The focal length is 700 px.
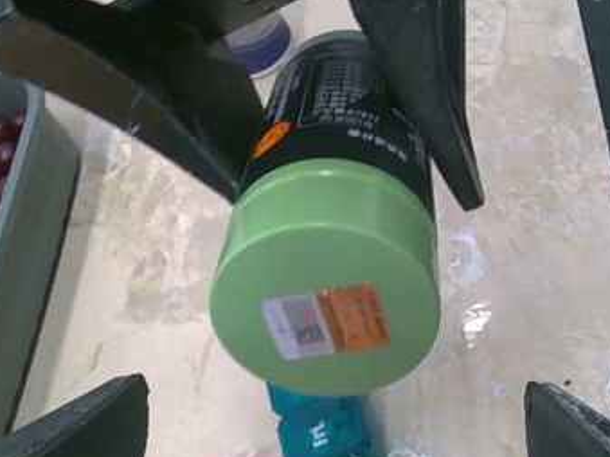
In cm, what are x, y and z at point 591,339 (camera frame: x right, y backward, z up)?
(13.1, -30.7, -5.0)

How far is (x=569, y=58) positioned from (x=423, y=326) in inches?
11.86

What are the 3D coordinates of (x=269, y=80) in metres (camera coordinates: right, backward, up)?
(-0.023, -0.489, 0.100)

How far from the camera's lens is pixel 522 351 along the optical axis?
0.318 metres

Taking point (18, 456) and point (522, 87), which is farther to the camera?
point (522, 87)

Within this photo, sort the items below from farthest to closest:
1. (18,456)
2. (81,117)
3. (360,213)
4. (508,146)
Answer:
(81,117) > (508,146) > (360,213) > (18,456)

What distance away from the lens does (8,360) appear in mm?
430

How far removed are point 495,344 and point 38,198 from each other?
0.309 meters

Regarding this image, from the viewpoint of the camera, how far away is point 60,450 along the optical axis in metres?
0.108

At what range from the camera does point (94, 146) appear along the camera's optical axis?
53.8cm

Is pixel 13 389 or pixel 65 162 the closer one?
pixel 13 389

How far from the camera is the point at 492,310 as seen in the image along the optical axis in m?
0.335

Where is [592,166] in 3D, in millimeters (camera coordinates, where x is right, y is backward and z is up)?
(148, -351, 32)

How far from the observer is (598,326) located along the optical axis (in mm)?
309

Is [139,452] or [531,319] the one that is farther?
[531,319]

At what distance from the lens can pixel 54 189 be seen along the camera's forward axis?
19.40 inches

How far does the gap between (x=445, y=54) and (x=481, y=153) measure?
21.3 cm

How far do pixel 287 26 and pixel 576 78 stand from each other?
203 mm

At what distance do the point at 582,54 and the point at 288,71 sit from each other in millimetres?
249

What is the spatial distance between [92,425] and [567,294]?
0.258 meters

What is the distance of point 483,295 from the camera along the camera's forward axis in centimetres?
34.1

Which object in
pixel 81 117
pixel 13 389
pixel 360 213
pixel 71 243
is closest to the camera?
pixel 360 213

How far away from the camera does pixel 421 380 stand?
0.333 metres
